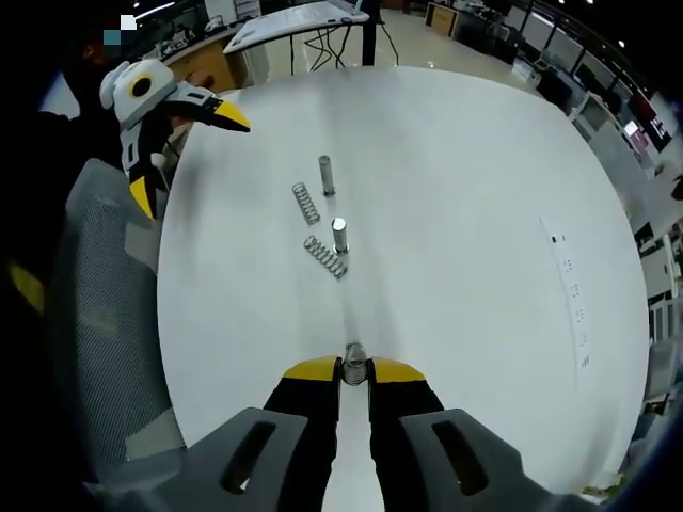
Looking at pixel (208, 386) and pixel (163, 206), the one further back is pixel (163, 206).
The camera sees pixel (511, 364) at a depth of 20cm.
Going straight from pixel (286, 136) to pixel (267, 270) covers 21cm.
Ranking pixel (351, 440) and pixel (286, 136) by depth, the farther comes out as pixel (286, 136).
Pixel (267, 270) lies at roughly 23cm from the camera.
